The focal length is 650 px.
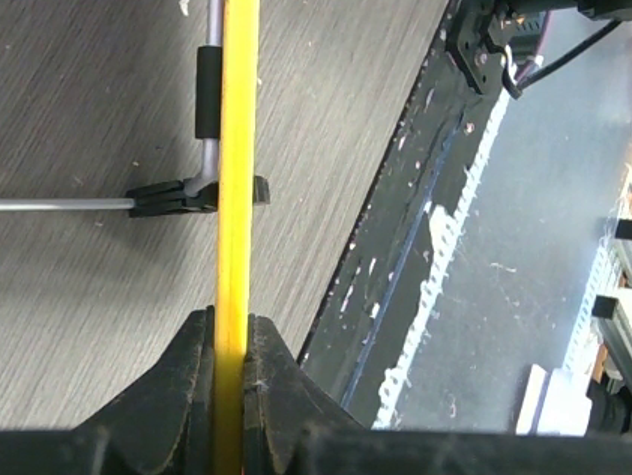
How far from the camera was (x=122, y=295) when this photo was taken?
1.001 ft

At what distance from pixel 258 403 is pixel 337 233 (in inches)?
13.66

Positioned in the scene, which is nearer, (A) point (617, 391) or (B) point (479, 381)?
(B) point (479, 381)

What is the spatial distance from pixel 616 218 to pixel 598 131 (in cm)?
15.3

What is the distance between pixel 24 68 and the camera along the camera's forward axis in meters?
0.254

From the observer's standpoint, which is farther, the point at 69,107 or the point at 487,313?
the point at 487,313

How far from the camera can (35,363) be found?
0.271 metres

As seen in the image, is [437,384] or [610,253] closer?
[437,384]

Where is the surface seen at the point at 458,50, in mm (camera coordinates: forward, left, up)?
(517, -107, 143)

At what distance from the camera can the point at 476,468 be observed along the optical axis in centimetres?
3.4

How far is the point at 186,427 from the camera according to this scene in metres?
0.081

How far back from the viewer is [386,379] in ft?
1.634

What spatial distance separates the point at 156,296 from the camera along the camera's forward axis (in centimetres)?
32.2

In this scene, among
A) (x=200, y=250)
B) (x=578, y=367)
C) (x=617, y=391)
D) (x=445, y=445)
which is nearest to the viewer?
(x=445, y=445)

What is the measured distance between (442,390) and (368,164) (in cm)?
22.8

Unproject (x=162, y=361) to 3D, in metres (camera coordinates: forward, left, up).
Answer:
(0.109, 0.026, -0.021)

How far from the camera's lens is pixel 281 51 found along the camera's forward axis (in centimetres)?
37.4

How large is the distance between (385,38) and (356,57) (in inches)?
1.45

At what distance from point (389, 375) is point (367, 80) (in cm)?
21.8

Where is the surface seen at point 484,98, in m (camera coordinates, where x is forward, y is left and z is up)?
(0.572, -0.139, 0.117)

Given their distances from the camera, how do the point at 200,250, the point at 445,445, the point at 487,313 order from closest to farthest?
the point at 445,445, the point at 200,250, the point at 487,313

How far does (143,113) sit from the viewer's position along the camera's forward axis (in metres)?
0.303

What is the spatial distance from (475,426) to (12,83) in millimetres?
529
